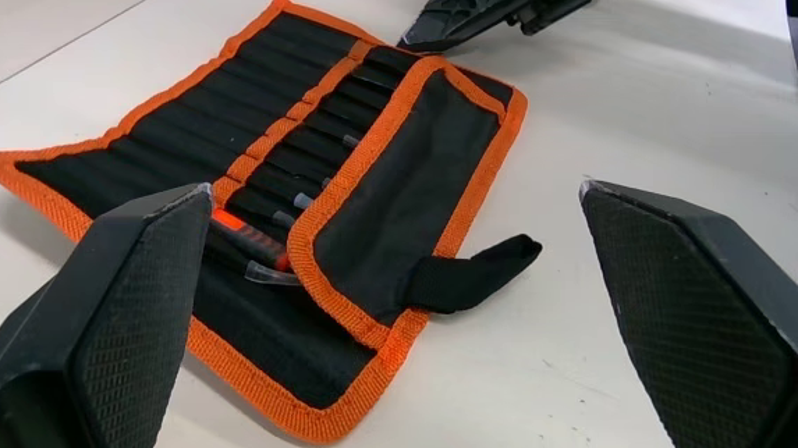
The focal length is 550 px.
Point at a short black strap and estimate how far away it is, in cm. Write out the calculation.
Pixel: (446, 285)
Edges: (405, 293), (531, 263)
Size in pixels = √((531 - 405)² + (293 - 263)²) = 130 px
Real size ≈ 4.9 cm
Depth = focal length × real size / size in pixels = 550 × 4.9 / 130 = 20.7 cm
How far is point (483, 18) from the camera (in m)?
0.299
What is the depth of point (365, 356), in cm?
18.2
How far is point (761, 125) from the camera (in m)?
0.285
